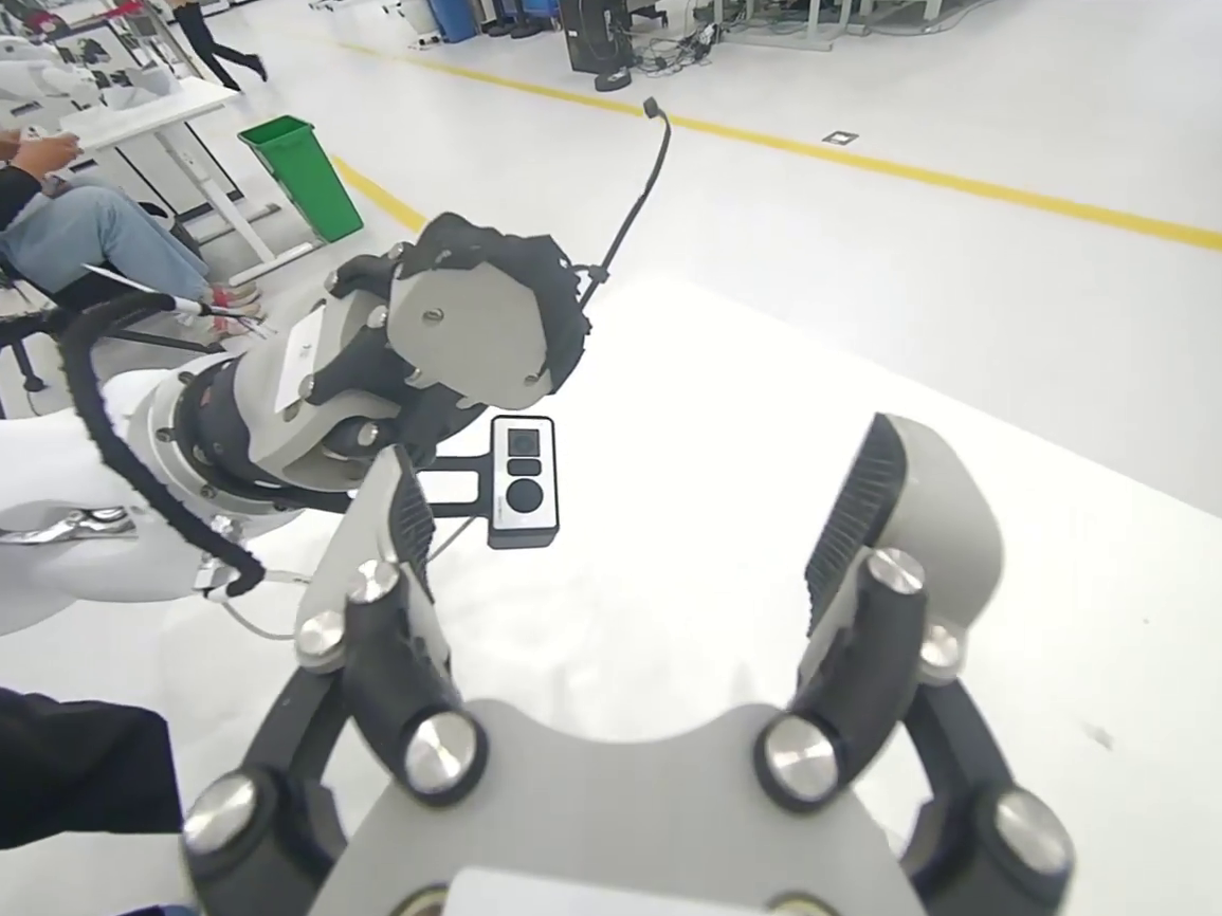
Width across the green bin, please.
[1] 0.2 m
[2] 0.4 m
[1]
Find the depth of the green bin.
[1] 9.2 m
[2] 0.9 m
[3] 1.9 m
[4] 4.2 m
[3]
